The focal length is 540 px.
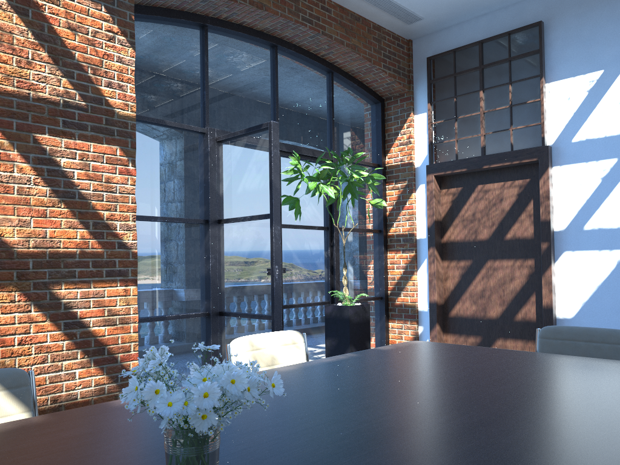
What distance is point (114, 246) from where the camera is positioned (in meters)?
3.74

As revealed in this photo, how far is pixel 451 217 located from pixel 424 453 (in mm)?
5161

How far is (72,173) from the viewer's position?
3.54 m

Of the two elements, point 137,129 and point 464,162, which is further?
point 464,162

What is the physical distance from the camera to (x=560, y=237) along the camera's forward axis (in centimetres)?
533

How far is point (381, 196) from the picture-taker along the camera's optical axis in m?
6.69

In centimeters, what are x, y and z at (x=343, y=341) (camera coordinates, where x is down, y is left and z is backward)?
(85, -33, -522)

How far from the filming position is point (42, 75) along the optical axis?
342 centimetres

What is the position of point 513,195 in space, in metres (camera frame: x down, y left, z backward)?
(-0.62, -2.17, -5.72)

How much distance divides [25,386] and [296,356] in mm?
1372

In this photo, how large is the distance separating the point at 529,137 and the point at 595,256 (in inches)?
53.5

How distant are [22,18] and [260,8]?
213 centimetres

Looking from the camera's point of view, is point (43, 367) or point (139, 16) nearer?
point (43, 367)

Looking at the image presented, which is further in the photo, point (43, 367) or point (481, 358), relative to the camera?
point (43, 367)

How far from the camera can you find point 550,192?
532 cm

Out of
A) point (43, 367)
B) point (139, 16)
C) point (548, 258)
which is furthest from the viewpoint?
point (548, 258)

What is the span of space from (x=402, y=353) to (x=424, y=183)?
3.95 metres

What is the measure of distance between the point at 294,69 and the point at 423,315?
3.17 metres

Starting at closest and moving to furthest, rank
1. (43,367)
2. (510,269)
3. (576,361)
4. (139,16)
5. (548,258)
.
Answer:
(576,361) < (43,367) < (139,16) < (548,258) < (510,269)

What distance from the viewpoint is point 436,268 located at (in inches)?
245

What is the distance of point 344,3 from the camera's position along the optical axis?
559 cm

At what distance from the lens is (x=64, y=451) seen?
139cm

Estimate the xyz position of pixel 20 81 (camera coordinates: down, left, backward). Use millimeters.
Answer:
(-1070, 1793, -3327)
